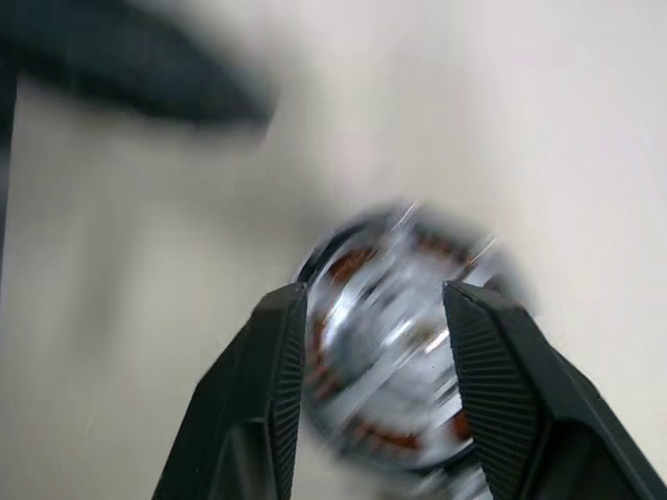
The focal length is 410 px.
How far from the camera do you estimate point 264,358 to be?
0.069 meters

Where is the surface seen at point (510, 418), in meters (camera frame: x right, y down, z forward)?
(0.030, 0.028, 0.067)

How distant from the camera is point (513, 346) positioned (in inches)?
2.70

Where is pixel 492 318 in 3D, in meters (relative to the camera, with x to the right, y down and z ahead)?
(0.031, 0.013, 0.076)

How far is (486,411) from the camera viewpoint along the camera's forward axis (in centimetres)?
7.7

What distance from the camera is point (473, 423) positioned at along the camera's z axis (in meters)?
0.084

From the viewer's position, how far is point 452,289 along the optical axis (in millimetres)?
98

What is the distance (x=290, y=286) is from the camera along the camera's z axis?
9.5 cm

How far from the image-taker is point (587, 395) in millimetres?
62

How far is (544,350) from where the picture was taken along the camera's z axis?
6.8cm

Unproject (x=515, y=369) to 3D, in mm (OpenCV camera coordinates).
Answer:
(30, 19, 65)

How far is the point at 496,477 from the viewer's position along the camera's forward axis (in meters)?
0.073
